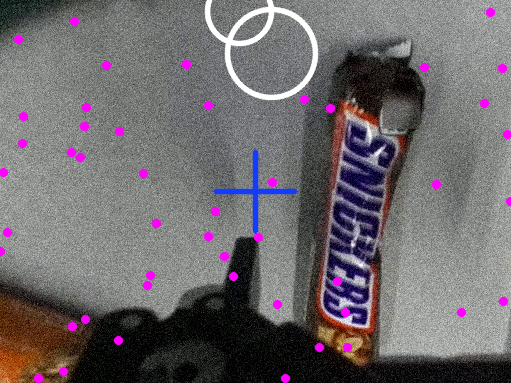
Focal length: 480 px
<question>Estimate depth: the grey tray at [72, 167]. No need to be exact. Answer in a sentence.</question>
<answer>The grey tray at [72, 167] has a depth from the camera of 18 centimeters.</answer>
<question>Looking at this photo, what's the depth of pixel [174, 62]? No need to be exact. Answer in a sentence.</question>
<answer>Pixel [174, 62] sits 17 centimeters from the camera.</answer>
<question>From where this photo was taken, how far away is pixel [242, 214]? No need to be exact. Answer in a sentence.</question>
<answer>Pixel [242, 214] is at a depth of 19 centimeters.</answer>
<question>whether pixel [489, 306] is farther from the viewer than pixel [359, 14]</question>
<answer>yes</answer>
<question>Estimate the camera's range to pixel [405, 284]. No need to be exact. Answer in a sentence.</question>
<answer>The distance from the camera to pixel [405, 284] is 20 centimeters.</answer>
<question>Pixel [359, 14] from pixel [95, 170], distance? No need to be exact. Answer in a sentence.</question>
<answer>The 3D distance between pixel [359, 14] and pixel [95, 170] comes to 11 centimeters.</answer>
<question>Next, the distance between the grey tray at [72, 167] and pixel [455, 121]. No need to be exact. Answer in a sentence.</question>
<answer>The grey tray at [72, 167] and pixel [455, 121] are 14 centimeters apart.</answer>
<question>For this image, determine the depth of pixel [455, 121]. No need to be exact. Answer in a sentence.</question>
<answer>The distance between the lens and pixel [455, 121] is 18 centimeters.</answer>
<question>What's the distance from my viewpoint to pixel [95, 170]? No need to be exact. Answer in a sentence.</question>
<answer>Looking through the camera, pixel [95, 170] is about 18 centimeters away.</answer>
